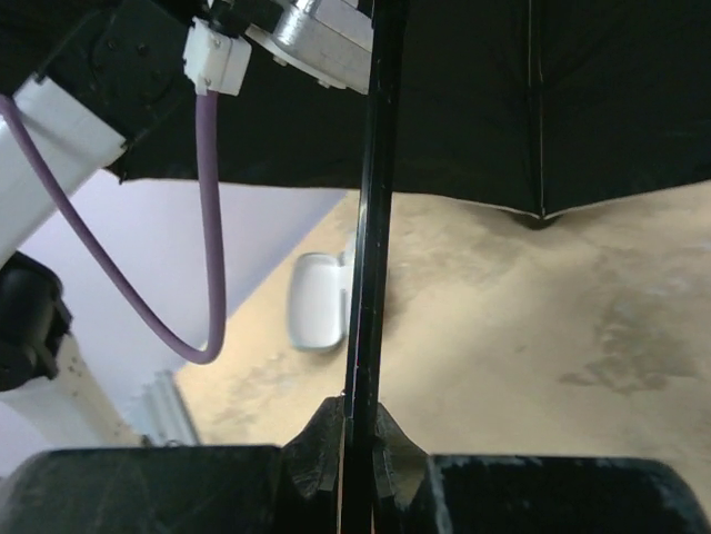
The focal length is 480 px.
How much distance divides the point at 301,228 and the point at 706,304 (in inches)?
24.50

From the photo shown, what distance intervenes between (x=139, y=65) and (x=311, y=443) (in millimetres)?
206

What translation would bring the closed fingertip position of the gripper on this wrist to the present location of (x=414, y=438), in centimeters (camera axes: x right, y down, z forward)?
(6.5, 14.8, 37.2)

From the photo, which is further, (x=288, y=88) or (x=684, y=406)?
(x=684, y=406)

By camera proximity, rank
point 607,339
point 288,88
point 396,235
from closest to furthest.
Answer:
point 288,88
point 607,339
point 396,235

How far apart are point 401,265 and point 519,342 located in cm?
22.2

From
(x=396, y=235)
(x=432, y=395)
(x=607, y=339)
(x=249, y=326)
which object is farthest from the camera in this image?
(x=249, y=326)

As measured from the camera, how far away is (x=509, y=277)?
1.890 ft

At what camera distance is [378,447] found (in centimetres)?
9.7

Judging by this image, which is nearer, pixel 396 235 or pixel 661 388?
pixel 661 388

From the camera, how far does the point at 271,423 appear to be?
0.649 metres

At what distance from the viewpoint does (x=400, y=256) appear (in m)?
0.707

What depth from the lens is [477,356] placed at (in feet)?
1.760

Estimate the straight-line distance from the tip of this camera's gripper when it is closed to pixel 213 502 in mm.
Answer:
117

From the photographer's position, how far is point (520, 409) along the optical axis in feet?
1.554

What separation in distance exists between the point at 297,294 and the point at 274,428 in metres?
0.192

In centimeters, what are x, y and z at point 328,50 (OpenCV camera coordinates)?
(-0.9, -7.1, 15.8)

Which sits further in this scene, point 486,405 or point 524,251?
point 524,251

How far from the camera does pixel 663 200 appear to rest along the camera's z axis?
522 mm

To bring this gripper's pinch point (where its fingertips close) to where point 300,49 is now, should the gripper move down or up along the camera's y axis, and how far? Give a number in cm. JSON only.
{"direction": "up", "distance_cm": 10.7}

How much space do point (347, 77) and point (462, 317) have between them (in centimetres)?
45.1

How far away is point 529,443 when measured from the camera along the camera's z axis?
0.450 meters

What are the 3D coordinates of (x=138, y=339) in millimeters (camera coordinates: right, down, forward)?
(-366, 123, 813)

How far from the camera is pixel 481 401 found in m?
0.502

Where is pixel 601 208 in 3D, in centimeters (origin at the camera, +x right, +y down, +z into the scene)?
(29.0, -6.8, 56.1)

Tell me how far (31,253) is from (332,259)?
42.8cm

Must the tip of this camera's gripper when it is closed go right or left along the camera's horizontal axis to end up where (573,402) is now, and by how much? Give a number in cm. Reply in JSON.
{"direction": "right", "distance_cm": 20.7}
